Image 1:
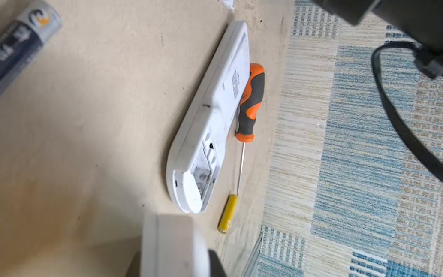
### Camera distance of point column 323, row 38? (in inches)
26.4 in

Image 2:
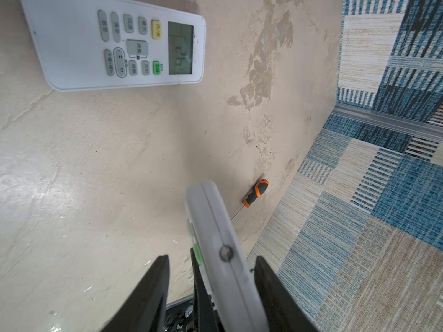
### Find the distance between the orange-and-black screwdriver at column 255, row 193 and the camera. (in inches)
17.8 in

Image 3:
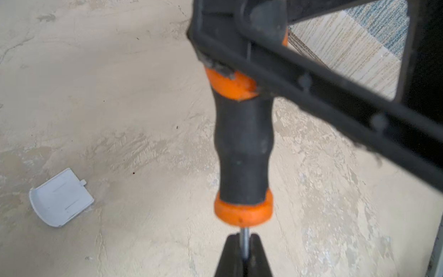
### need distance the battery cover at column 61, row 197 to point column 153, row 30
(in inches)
11.1 in

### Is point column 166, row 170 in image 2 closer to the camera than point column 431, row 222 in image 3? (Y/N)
Y

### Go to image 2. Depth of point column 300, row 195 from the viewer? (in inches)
29.0 in

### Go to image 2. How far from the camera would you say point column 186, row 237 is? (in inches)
13.1 in

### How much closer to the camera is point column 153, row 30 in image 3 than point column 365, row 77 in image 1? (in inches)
9.3 in

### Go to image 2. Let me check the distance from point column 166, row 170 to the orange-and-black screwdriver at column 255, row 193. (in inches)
10.7 in

